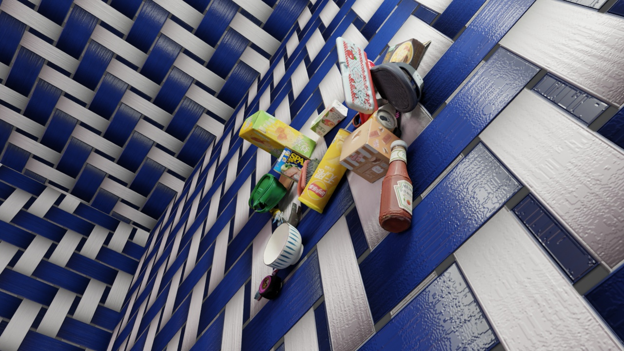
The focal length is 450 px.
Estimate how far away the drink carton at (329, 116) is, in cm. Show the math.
Opposite edges: (314, 132), (343, 105)
True span parallel to the image plane ≈ 12.2 cm
Span in pixels = √((343 − 314)² + (132 − 105)²) = 40 px
Distance = focal length × true span / span in pixels = 450 × 12.2 / 40 = 137.2 cm
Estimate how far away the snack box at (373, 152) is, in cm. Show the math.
Opposite edges: (389, 130), (349, 170)
True span parallel to the image plane ≈ 12.2 cm
Span in pixels = √((389 − 349)² + (170 − 130)²) = 57 px
Distance = focal length × true span / span in pixels = 450 × 12.2 / 57 = 96.3 cm
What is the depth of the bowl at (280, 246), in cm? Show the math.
Opposite edges: (283, 223), (283, 268)
True span parallel to the image plane ≈ 11.4 cm
Span in pixels = 268 − 223 = 45 px
Distance = focal length × true span / span in pixels = 450 × 11.4 / 45 = 114.0 cm
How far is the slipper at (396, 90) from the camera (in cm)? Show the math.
Opposite edges: (373, 83), (423, 83)
True span parallel to the image plane ≈ 11.4 cm
Span in pixels = 423 − 373 = 50 px
Distance = focal length × true span / span in pixels = 450 × 11.4 / 50 = 102.6 cm
